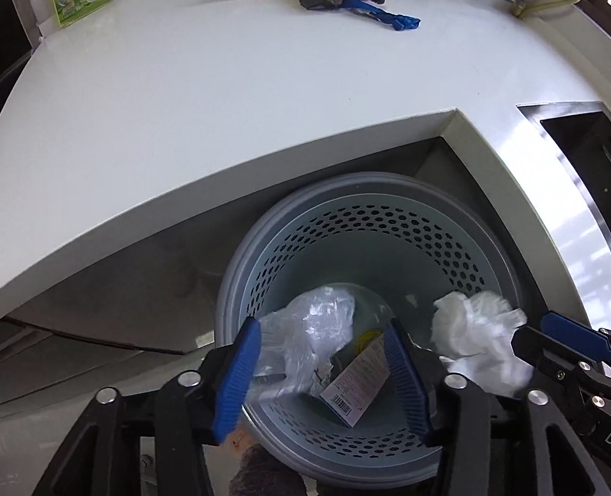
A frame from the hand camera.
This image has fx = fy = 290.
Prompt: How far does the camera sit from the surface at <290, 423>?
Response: roughly 21.8 centimetres

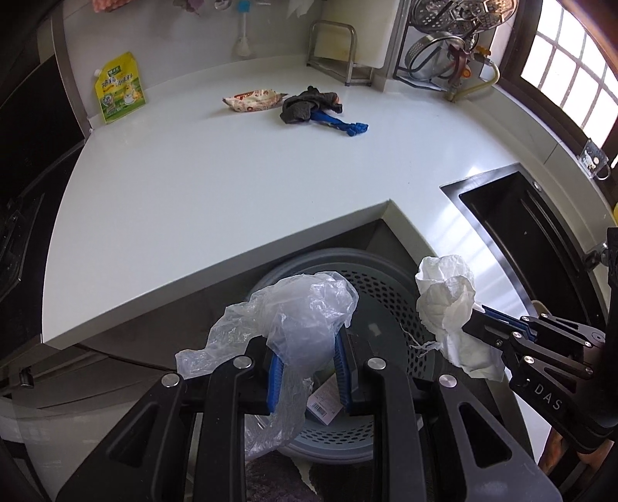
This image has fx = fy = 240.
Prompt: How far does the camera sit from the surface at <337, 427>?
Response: roughly 28.3 centimetres

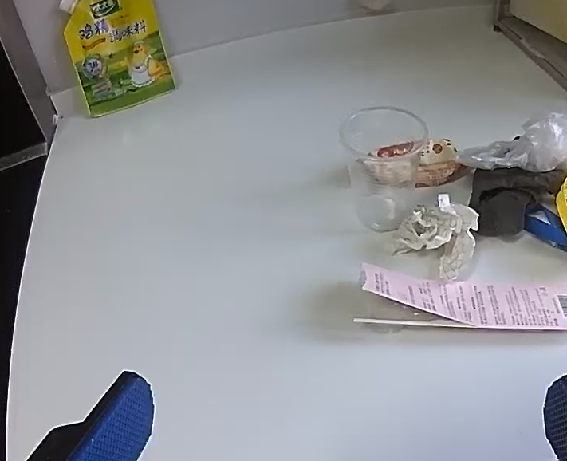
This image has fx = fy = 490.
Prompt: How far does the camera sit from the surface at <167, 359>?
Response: roughly 37.0 centimetres

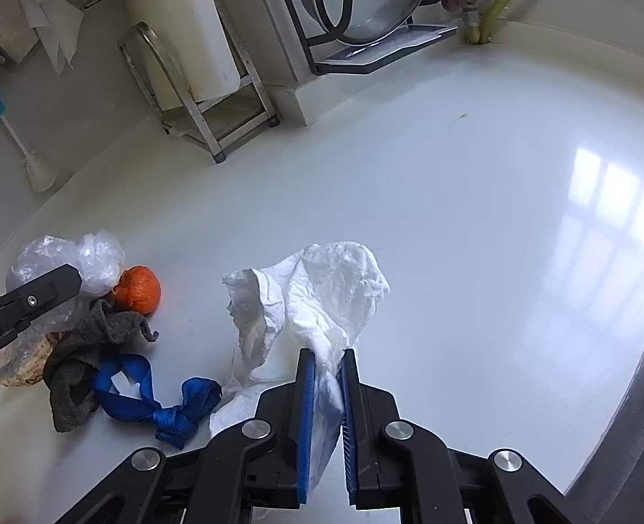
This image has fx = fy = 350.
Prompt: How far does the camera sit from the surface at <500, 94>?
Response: roughly 28.0 centimetres

